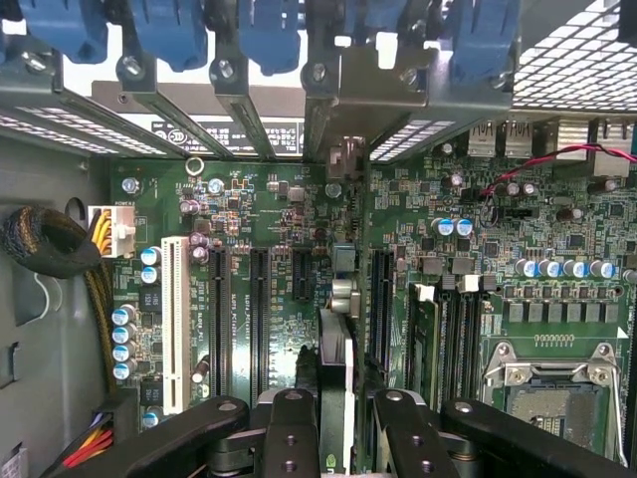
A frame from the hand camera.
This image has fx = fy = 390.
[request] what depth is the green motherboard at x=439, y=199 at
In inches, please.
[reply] 7.8 inches.
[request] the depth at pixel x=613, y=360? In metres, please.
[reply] 0.210 metres.
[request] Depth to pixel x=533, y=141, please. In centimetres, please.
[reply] 18.4 centimetres.
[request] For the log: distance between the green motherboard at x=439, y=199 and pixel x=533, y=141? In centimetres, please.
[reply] 5.0 centimetres.
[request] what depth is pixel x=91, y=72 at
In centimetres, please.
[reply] 8.6 centimetres.
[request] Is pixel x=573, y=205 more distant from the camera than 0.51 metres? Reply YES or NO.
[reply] NO.
